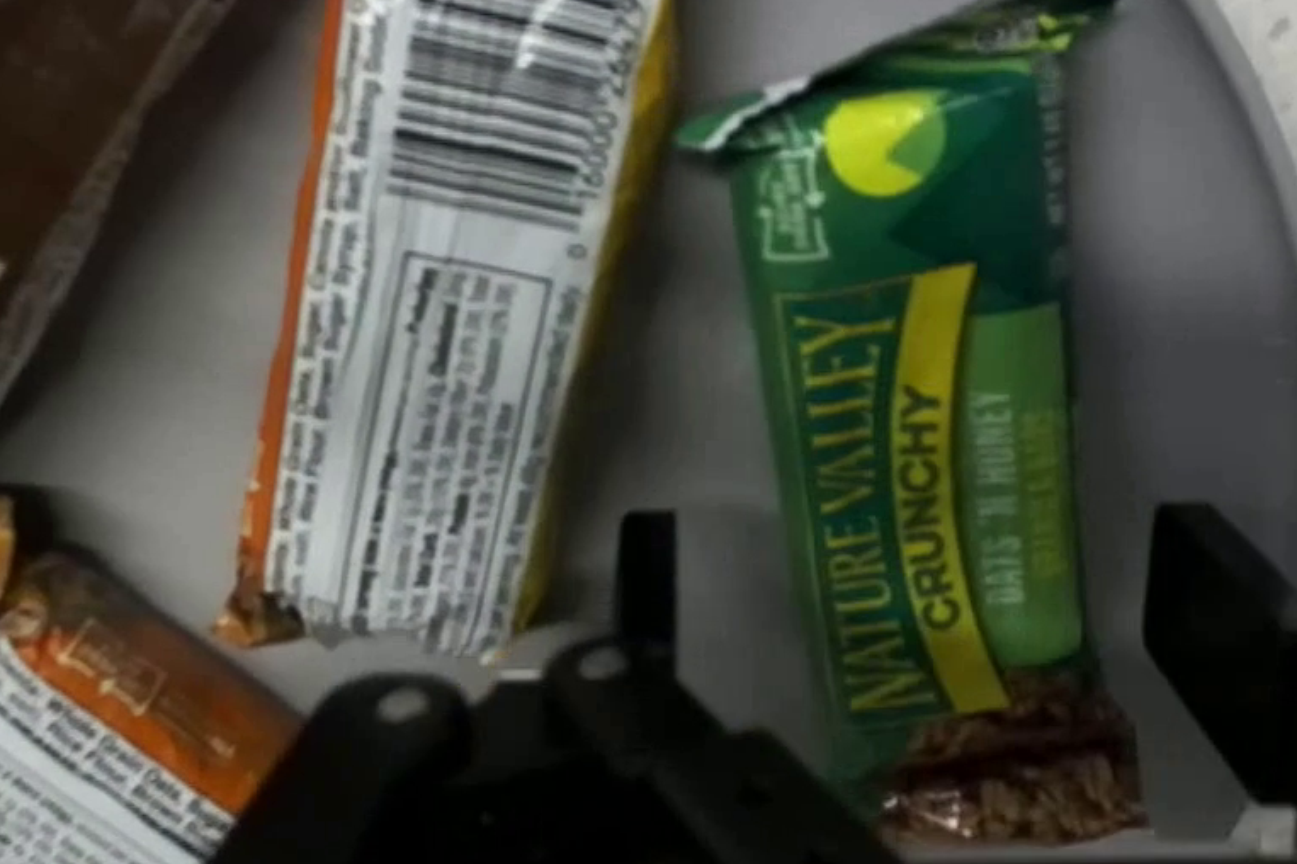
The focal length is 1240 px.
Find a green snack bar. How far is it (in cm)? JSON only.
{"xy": [893, 159], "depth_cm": 14.8}
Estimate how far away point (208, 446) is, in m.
0.18
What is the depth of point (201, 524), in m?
0.19
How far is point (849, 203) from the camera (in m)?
0.15
